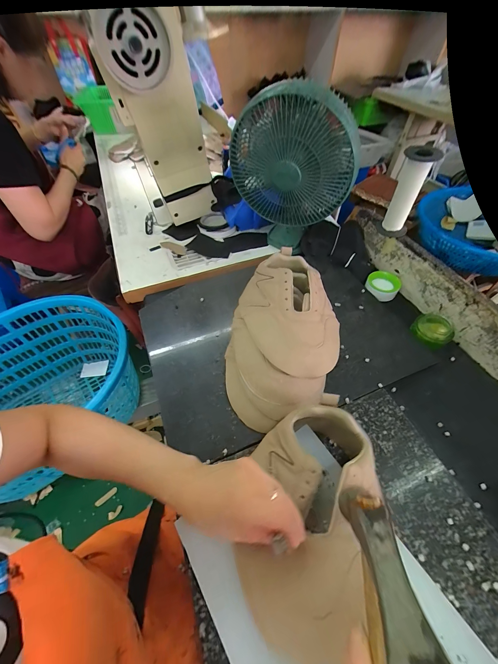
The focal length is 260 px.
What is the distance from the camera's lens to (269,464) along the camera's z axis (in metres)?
0.31

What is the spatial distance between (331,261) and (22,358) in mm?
1010

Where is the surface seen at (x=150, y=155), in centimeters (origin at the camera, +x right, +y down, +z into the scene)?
(-24.4, -43.8, 64.2)

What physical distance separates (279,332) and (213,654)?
345mm

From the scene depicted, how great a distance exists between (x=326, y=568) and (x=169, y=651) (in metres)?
0.20

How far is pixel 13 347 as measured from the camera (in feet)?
2.73

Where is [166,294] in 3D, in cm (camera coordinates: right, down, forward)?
(-17.8, -8.0, 55.8)

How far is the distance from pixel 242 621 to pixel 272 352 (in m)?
0.29

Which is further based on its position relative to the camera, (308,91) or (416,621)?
(308,91)

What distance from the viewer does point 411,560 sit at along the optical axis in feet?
0.87

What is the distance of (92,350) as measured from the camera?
97.5 centimetres

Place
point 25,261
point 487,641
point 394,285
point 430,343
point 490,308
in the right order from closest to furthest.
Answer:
point 487,641, point 490,308, point 430,343, point 394,285, point 25,261

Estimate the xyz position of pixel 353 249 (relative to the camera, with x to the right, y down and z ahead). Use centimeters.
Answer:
(23.3, -18.2, 57.7)

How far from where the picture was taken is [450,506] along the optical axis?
32.0cm

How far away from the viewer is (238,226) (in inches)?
27.23

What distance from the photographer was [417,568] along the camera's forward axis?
262 mm

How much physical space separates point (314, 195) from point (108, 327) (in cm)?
75.9

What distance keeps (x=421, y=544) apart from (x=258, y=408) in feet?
0.79

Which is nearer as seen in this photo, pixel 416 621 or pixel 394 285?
pixel 416 621

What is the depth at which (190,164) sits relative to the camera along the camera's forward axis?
589 millimetres

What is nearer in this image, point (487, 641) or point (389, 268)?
point (487, 641)

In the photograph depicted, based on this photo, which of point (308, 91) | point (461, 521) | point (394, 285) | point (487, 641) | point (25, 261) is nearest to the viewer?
point (487, 641)

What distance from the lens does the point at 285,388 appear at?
0.36 metres
